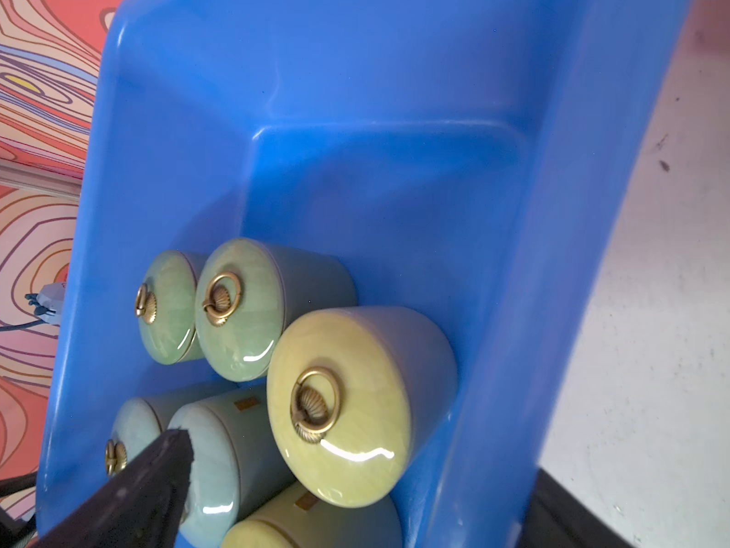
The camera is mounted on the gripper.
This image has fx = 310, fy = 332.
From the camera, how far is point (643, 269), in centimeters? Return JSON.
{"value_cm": 16.4}
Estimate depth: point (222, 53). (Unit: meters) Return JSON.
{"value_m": 0.186}
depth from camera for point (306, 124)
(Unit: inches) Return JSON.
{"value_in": 9.2}
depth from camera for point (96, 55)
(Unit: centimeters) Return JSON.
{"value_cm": 33.3}
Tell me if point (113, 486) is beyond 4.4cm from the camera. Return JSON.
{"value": true}
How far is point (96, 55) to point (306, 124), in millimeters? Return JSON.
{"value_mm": 317}
